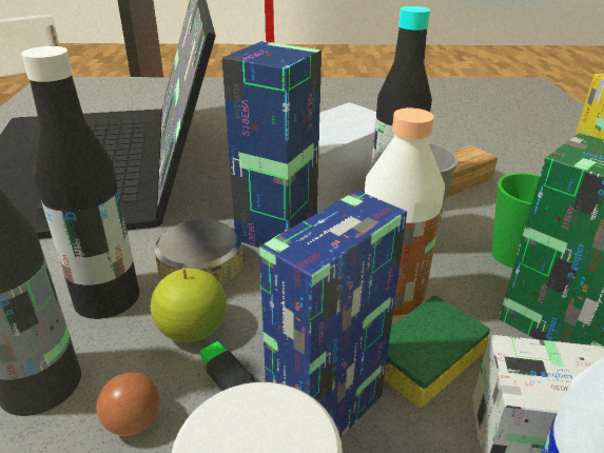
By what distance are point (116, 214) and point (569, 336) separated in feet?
1.29

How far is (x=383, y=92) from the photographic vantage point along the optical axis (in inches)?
22.24

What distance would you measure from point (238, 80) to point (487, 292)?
31.4cm

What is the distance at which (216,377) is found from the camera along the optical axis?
0.41 m

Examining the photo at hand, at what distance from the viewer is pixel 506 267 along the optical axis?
54.6cm

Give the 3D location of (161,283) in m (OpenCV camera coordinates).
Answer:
(-0.117, 0.048, 0.437)

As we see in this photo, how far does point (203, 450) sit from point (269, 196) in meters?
0.34

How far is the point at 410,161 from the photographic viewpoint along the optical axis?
0.39 m

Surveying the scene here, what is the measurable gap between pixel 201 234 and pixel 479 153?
15.51 inches

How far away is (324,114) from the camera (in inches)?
27.04

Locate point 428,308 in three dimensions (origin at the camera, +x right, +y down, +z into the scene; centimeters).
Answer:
(11.0, 7.1, 45.0)

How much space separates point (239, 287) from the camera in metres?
0.52

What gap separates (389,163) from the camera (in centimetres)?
40.1

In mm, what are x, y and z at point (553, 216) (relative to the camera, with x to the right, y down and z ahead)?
(196, -8, 402)

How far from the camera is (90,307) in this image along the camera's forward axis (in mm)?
470

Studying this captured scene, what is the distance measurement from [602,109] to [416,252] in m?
0.22

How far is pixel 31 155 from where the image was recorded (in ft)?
2.39
